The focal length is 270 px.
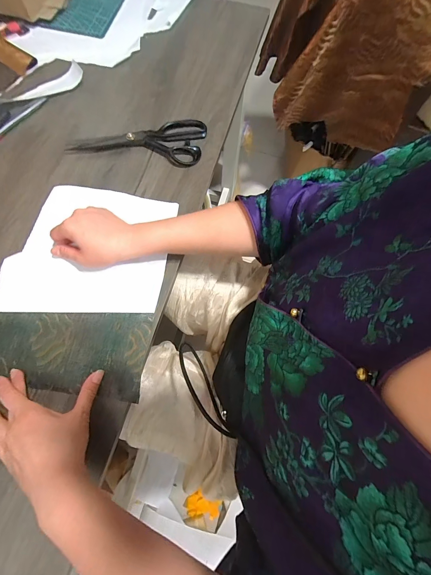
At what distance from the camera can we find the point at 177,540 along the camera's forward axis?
2.816 ft

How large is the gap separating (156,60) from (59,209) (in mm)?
384

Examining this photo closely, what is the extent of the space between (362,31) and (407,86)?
0.571 ft

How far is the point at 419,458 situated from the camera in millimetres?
141

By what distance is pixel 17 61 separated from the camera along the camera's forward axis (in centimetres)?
53.8

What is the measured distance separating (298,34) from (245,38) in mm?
195

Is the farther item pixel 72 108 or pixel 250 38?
pixel 250 38

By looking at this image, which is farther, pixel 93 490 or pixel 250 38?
pixel 250 38

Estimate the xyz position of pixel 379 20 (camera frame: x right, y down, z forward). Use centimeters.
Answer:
(34.9, -56.9, 57.1)

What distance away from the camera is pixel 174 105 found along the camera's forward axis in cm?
52.0

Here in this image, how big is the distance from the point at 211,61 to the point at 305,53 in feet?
0.854

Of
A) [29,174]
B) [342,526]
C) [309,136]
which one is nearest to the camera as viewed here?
[342,526]

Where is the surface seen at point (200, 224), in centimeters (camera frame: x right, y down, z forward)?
(-2.0, -8.6, 36.6)

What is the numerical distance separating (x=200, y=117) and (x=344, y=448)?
55.6 centimetres

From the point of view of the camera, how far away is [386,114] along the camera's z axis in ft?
2.423

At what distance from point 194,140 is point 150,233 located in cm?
23.8

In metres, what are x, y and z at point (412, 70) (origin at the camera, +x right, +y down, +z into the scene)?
(0.459, -0.508, 0.624)

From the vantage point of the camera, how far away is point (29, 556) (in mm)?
305

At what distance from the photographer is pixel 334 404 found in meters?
0.198

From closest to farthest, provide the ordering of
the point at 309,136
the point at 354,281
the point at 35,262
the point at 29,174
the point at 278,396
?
the point at 354,281 → the point at 278,396 → the point at 35,262 → the point at 29,174 → the point at 309,136

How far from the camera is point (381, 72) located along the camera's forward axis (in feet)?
2.152

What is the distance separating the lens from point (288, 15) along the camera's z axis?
0.665m

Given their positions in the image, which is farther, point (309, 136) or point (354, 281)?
point (309, 136)
